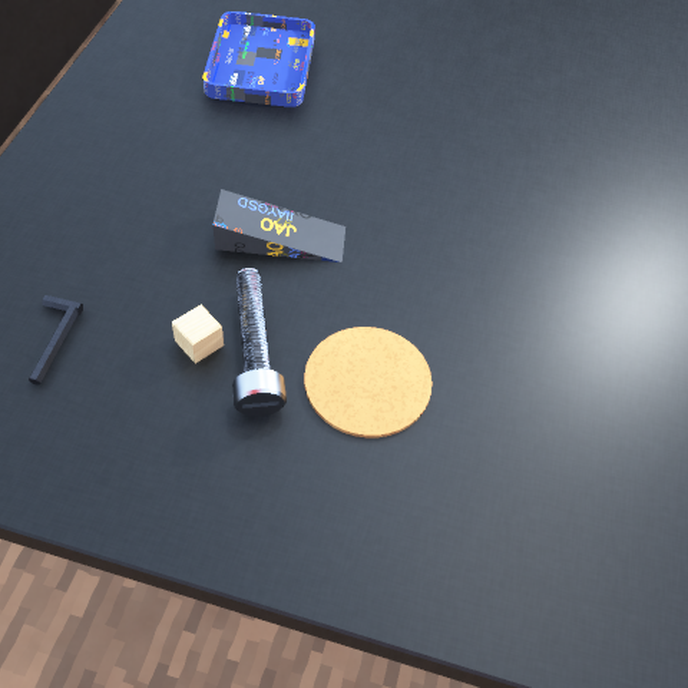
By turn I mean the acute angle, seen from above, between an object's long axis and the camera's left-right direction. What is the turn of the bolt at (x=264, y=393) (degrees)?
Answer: 82 deg
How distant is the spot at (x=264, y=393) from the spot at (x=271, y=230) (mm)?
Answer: 171 mm
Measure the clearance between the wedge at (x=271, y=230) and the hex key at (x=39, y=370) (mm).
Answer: 118 mm
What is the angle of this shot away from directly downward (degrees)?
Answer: 35 deg
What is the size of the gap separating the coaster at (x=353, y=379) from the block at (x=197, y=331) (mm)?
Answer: 67 mm
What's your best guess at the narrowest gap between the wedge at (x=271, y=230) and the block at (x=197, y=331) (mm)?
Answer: 79 mm
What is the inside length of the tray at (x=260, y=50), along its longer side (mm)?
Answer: 117 mm
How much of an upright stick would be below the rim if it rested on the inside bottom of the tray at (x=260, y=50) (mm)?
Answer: 13 mm
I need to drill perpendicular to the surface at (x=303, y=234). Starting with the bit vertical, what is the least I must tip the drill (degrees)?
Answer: 16 deg
